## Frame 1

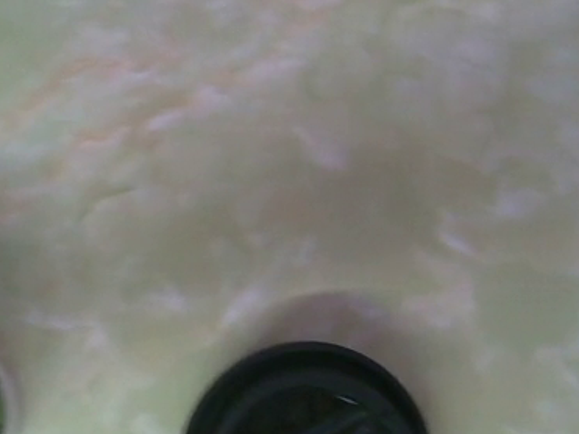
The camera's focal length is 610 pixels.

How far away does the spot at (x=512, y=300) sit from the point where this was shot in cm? 24 cm
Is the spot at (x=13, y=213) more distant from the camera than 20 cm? yes
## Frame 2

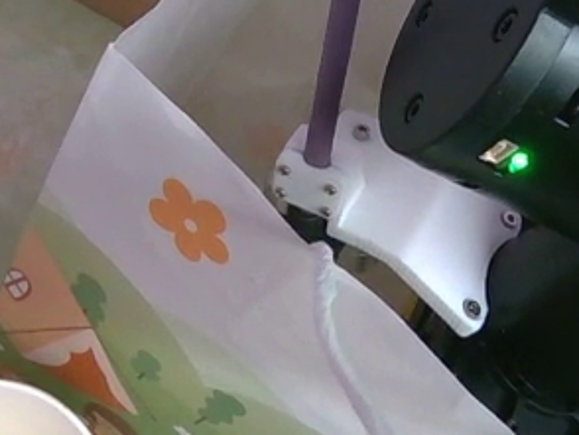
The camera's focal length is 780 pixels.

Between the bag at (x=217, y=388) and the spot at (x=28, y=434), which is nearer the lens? the bag at (x=217, y=388)
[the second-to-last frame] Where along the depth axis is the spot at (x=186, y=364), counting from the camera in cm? 25 cm
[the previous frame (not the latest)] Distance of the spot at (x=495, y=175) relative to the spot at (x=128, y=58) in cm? 17 cm
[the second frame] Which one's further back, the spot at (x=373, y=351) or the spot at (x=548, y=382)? the spot at (x=548, y=382)
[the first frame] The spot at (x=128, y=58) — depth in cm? 28 cm
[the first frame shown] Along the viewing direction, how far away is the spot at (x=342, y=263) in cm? 25 cm
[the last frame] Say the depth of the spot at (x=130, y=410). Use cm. 28 cm
